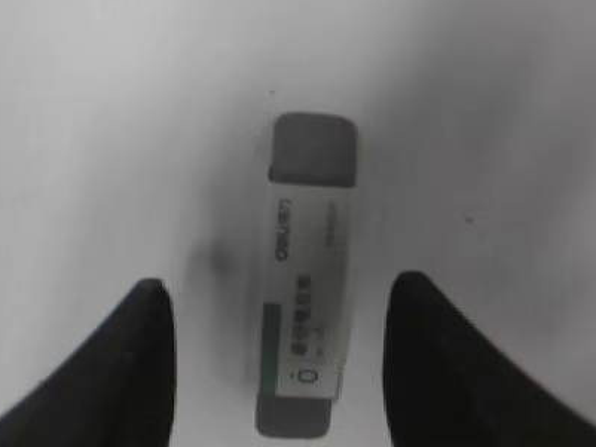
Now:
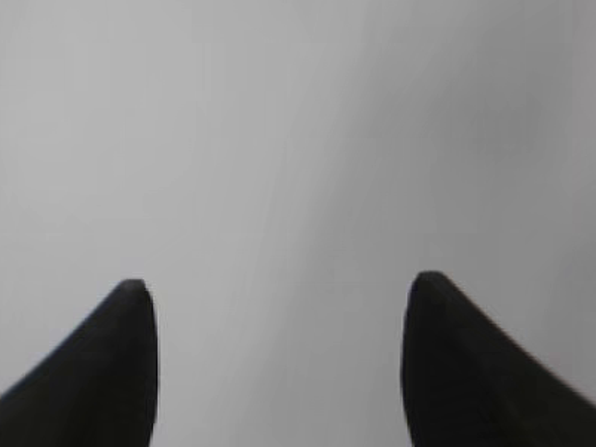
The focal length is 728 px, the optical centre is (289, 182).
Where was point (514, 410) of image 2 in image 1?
on the gripper
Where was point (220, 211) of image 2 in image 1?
out of view
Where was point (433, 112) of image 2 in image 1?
out of view
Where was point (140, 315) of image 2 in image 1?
on the gripper
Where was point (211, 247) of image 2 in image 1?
out of view
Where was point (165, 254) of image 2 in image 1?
out of view
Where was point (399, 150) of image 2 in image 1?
out of view
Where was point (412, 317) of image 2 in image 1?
on the gripper
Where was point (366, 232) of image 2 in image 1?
out of view
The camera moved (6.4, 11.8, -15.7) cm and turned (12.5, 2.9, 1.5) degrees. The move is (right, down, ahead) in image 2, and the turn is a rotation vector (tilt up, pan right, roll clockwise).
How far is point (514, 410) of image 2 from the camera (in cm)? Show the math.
Match in image 1: it moves with the camera, so can't triangulate
Estimated depth ≈ 8.0 cm
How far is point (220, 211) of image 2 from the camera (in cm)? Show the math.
Match in image 1: out of view, so can't triangulate
Estimated depth ≈ 30.7 cm
